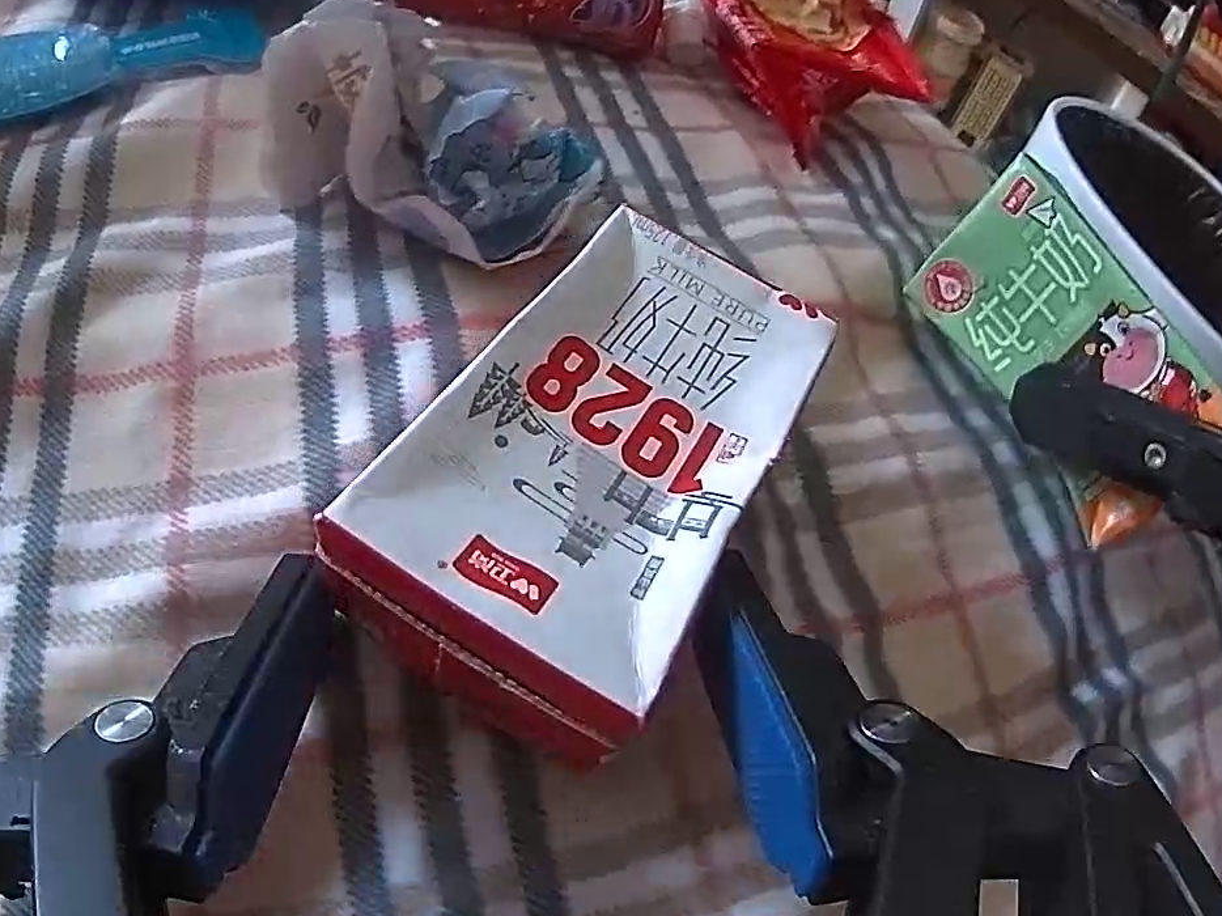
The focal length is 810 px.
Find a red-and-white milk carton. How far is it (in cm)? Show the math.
Position in the image: (597, 446)
Opposite edges: (439, 399), (721, 550)
Span in pixels = √((721 - 439)² + (550 - 399)²) = 320 px
Real span ≈ 4.4 cm
Distance from the camera = focal length · real span / span in pixels = 810 · 4.4 / 320 = 11.1 cm
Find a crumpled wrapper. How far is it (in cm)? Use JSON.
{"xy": [440, 132], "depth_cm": 15.8}
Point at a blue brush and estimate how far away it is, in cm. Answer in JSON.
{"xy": [87, 67], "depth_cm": 19.3}
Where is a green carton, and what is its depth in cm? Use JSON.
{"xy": [1029, 302], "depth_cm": 15.9}
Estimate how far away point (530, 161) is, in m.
0.169
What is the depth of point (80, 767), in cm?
6.6
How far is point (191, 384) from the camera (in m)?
0.148
